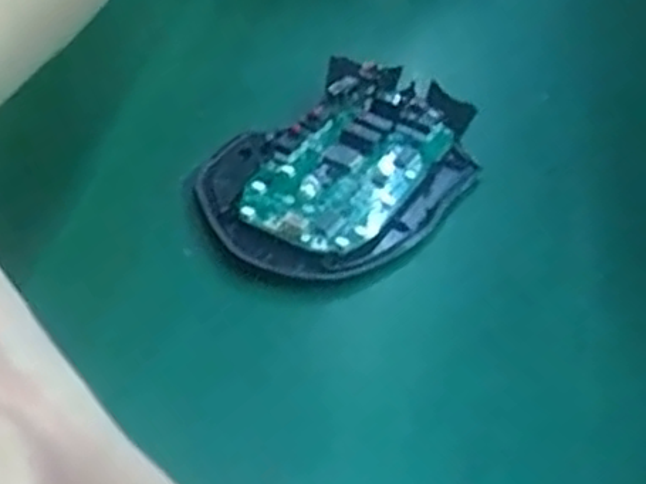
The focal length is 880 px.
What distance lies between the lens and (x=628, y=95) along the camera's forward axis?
51.4 centimetres

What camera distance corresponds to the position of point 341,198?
282 mm

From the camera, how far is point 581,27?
516 mm

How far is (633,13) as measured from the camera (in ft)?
1.426

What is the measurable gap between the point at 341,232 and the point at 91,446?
15.1 cm

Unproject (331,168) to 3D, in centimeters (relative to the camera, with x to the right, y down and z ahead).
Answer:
(0.3, -2.4, 28.9)

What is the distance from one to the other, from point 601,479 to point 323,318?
255 mm

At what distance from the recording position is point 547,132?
0.653 meters

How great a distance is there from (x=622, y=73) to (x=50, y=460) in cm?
44.3

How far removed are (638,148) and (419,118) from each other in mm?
300

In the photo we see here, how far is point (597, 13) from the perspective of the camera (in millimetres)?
492

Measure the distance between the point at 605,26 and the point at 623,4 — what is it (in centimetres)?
3.6

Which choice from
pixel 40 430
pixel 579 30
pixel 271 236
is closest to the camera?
pixel 40 430

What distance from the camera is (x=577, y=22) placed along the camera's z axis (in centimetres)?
52.2

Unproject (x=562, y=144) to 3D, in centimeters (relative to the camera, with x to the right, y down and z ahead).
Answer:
(17.2, -7.0, 64.7)

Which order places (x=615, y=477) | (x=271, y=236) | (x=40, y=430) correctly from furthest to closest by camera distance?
(x=615, y=477)
(x=271, y=236)
(x=40, y=430)

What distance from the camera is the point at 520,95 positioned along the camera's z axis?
65.3cm

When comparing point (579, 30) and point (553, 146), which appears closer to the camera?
point (579, 30)

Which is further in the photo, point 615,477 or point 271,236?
point 615,477

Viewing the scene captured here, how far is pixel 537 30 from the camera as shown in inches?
22.80

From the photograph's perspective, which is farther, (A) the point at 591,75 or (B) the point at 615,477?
(B) the point at 615,477

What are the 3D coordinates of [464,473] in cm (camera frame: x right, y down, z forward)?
(10.5, 17.2, 66.0)
